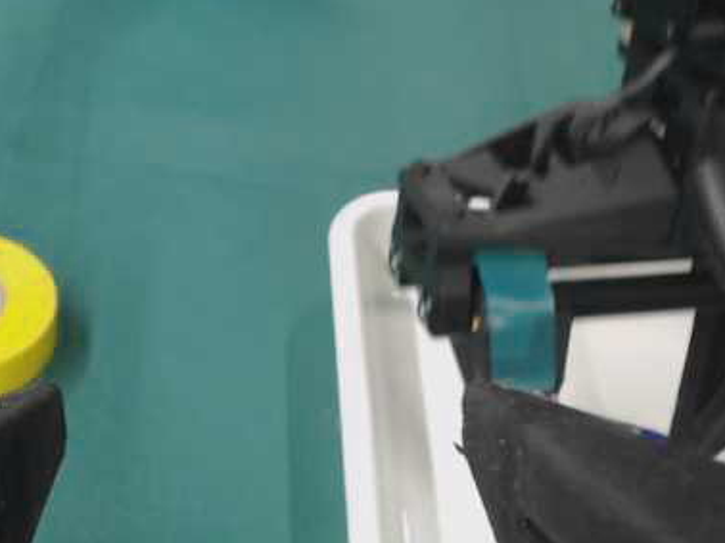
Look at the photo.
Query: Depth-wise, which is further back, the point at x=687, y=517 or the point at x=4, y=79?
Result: The point at x=4, y=79.
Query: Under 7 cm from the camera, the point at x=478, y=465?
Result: No.
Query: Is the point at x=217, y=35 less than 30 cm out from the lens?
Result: No.
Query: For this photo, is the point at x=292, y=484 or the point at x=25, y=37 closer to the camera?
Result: The point at x=292, y=484.
